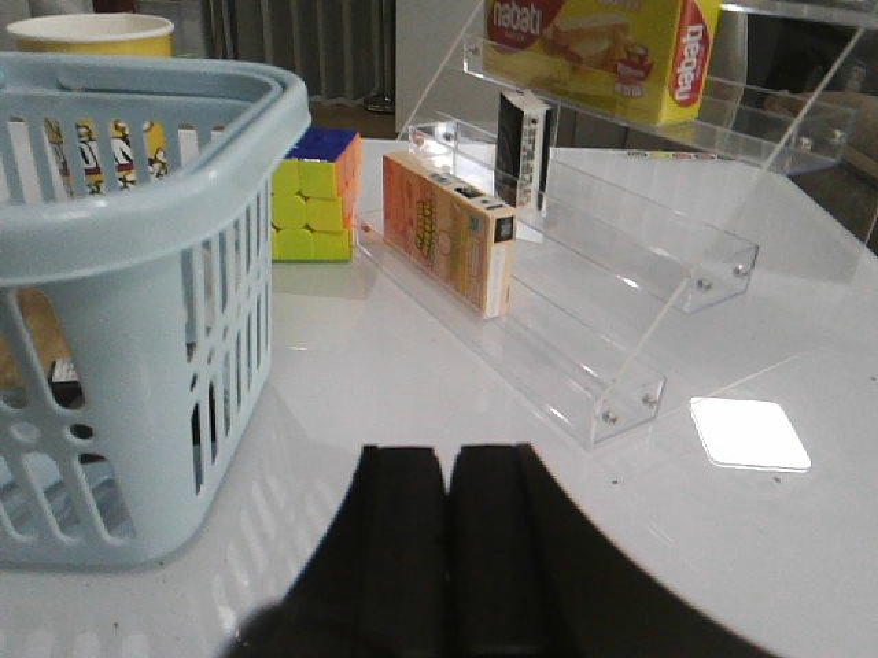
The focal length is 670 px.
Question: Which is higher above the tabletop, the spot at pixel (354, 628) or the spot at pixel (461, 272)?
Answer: The spot at pixel (354, 628).

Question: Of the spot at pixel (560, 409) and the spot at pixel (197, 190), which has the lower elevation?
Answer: The spot at pixel (560, 409).

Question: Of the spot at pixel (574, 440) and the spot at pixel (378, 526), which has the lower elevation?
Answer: The spot at pixel (574, 440).

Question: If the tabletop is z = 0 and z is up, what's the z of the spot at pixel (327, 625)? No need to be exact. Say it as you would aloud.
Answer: Nineteen centimetres.

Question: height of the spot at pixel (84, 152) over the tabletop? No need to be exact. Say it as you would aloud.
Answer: Fourteen centimetres.

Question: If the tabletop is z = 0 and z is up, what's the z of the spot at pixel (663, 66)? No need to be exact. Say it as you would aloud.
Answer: Eighteen centimetres.

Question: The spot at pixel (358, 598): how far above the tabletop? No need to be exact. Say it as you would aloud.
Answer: Nineteen centimetres.

